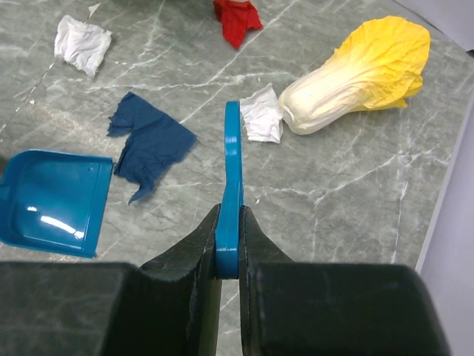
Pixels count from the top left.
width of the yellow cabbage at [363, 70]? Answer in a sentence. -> I'd say 4.1 inches.
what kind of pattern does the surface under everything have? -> it's grey with pale, marble-like veins running through it.
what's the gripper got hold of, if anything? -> a long, thin blue object
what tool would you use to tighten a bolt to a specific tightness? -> a torque wrench
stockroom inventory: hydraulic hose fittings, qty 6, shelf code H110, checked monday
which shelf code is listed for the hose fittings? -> the hose fittings are listed under shelf code H110.
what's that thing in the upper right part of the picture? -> a napa cabbage
